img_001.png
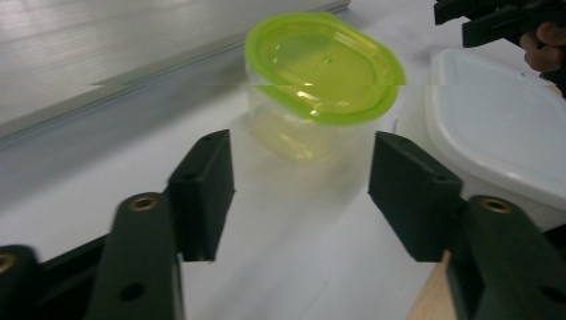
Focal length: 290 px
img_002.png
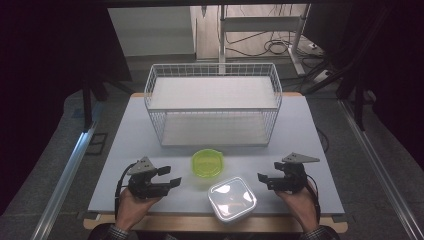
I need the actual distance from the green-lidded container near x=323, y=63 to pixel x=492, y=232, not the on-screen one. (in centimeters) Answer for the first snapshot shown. 15.0 cm
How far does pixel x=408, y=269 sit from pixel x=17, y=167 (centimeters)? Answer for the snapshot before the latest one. 24.1 cm
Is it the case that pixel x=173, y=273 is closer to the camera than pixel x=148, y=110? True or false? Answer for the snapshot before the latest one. true
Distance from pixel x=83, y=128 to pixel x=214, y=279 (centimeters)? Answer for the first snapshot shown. 13.2 cm
